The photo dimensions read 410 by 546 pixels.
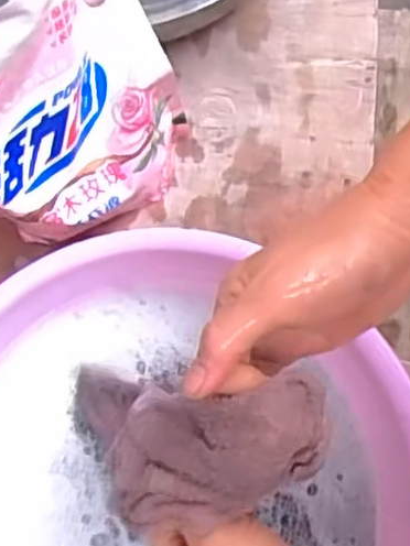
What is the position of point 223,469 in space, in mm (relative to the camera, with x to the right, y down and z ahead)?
(8, 84, 330)

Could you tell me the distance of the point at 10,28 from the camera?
466 mm

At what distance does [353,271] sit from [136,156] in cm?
33.2

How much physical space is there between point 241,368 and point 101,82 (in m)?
0.333

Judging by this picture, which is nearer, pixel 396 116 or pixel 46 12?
pixel 46 12

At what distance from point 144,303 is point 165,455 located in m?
0.217

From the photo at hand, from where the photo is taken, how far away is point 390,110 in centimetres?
80.7

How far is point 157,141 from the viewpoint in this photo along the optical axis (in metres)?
0.627

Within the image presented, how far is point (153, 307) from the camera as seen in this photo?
0.574 meters

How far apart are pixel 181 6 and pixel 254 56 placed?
4.39 inches

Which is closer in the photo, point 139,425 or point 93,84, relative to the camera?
point 139,425

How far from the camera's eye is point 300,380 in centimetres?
32.2

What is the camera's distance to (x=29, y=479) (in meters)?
0.548

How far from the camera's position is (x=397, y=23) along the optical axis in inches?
32.27

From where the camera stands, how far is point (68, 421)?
0.553 m

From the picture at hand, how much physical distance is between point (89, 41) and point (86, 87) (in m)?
0.036

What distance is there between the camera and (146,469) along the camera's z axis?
1.236 feet

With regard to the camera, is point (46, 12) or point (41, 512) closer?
point (46, 12)

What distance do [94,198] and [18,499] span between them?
238 mm

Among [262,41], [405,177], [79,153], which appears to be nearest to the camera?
[405,177]

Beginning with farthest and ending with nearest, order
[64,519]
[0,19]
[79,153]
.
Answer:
[79,153] > [64,519] > [0,19]

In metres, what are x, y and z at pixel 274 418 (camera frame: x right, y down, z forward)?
(0.029, 0.060, 0.316)

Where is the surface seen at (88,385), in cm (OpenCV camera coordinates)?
(-8.6, 8.3, 55.9)
